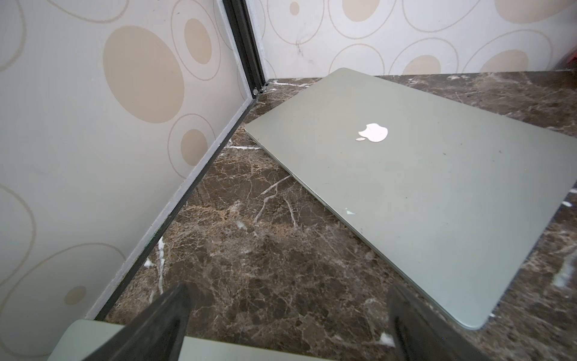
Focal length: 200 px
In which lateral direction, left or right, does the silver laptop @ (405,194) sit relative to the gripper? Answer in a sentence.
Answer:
The silver laptop @ (405,194) is positioned to the gripper's right.
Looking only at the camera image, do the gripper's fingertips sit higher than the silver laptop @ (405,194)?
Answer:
No.
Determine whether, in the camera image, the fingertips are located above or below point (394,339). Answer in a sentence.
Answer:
In the camera image, the fingertips are above point (394,339).
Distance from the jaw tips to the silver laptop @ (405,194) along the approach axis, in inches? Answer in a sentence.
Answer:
The forward offset of the silver laptop @ (405,194) from the gripper's fingertips along the gripper's pointing direction is 3.8 inches.
